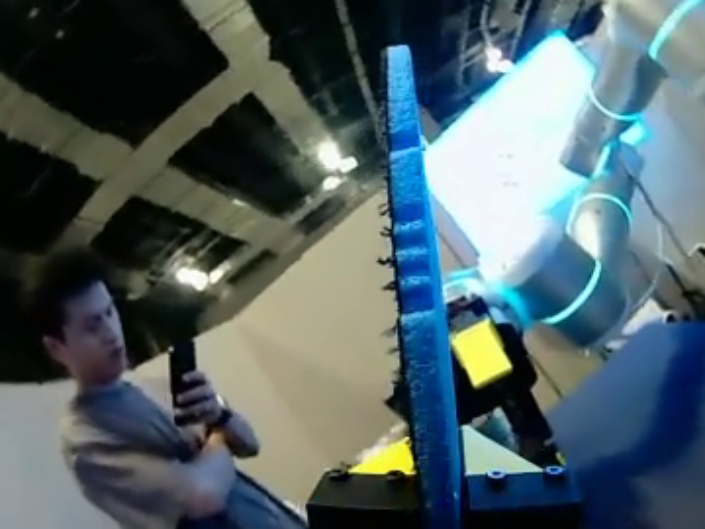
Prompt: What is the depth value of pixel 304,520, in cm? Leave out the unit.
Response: 78.6

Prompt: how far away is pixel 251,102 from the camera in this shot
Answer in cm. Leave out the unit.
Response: 428.4

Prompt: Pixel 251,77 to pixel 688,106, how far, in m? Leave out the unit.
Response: 3.939

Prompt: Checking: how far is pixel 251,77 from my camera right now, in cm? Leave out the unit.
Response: 398.0

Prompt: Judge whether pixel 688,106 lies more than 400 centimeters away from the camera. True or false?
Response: false

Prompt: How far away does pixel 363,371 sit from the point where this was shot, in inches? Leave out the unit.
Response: 98.2

